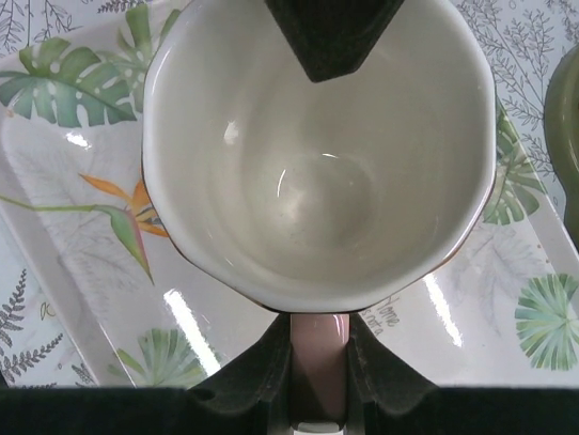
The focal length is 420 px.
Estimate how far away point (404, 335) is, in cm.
27.7
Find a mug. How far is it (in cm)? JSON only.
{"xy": [317, 197], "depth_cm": 13.9}
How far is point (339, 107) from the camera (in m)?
0.126
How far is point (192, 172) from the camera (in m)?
0.107
